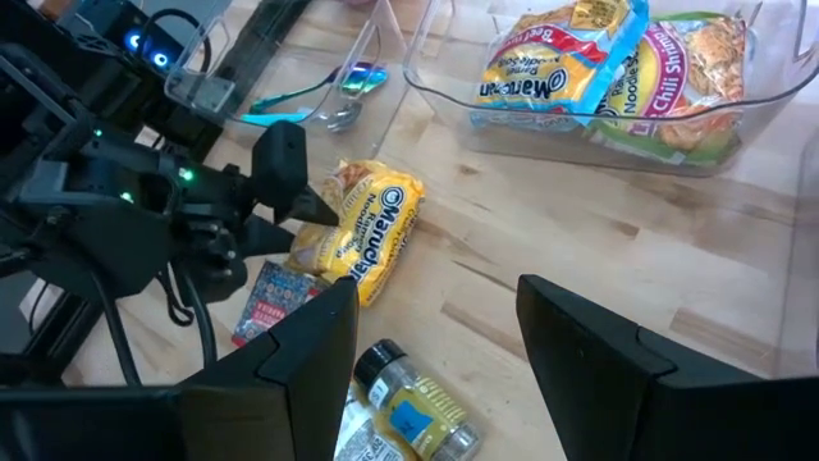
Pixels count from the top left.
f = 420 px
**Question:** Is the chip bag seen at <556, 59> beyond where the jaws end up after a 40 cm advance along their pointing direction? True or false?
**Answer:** False.

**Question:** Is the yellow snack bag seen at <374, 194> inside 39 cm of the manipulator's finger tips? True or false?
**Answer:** True.

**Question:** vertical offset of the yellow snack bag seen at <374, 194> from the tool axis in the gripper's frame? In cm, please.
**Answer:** Down: 4.4 cm.

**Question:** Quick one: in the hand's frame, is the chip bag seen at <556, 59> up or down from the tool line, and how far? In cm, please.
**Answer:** Up: 6.6 cm.

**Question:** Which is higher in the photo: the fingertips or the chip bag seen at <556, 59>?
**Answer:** The chip bag seen at <556, 59>.

